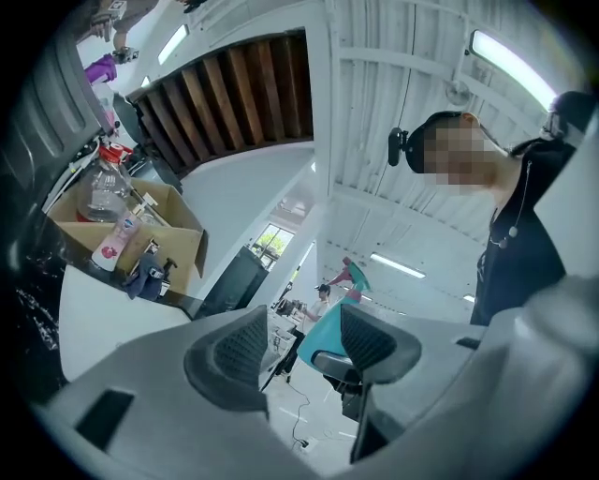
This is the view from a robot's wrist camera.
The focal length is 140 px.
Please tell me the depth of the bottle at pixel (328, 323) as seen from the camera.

Its depth is about 0.7 ft.

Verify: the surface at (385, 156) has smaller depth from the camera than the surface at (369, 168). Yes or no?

Yes.

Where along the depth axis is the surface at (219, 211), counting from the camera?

About 4.0 ft from the camera.

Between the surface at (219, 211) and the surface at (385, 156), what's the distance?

The distance is about 6.2 ft.

